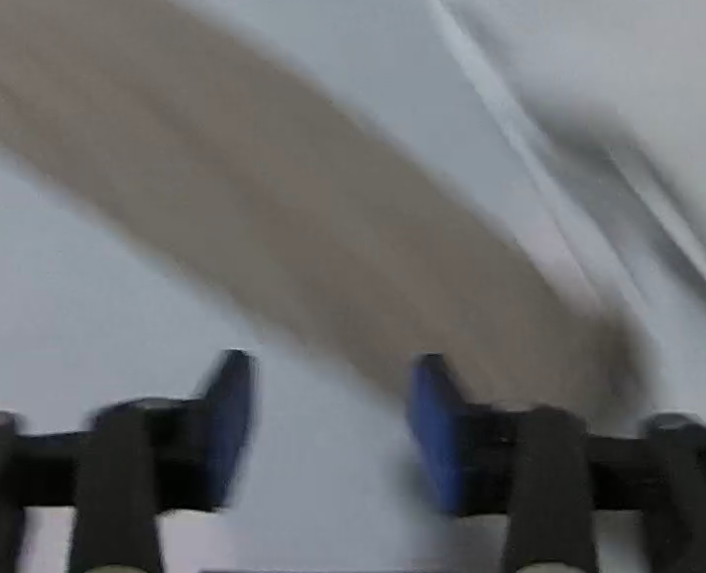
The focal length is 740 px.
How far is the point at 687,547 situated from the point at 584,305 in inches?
6.05

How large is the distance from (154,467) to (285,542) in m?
0.14

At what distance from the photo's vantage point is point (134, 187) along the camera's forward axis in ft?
0.89

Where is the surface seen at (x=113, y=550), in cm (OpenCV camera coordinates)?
(-2.2, 2.6, 6.5)

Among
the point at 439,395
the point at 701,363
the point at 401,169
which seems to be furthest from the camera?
the point at 401,169

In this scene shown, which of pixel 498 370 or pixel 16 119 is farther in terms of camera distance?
pixel 16 119

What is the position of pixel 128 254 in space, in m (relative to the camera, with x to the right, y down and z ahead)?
(-0.082, -0.011, 0.263)

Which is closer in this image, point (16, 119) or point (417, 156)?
point (417, 156)

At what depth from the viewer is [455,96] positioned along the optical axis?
0.25m

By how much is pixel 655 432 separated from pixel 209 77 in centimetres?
23.4

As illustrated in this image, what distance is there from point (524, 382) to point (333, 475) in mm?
63

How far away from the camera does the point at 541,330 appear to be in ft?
0.70

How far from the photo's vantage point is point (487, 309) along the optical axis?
0.22 meters

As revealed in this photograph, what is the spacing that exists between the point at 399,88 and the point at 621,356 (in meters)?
0.12

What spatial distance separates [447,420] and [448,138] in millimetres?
161

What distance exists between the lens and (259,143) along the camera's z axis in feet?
0.86

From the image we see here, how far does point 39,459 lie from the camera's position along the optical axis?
0.280 ft

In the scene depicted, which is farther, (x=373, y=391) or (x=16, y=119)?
(x=16, y=119)

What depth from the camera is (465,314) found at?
0.22 m

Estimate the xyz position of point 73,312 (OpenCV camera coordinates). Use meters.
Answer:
(-0.103, 0.011, 0.261)

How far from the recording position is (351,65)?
0.876ft

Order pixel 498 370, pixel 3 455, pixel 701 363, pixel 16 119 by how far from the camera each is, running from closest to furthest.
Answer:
pixel 3 455 < pixel 701 363 < pixel 498 370 < pixel 16 119

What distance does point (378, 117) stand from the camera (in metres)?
0.26
